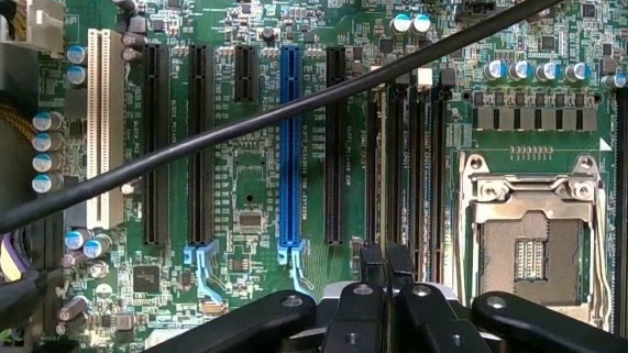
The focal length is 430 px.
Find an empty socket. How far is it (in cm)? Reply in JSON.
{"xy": [529, 242], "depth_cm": 20.9}
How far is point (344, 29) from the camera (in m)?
0.20
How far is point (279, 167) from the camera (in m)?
0.20
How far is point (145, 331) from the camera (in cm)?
20.0
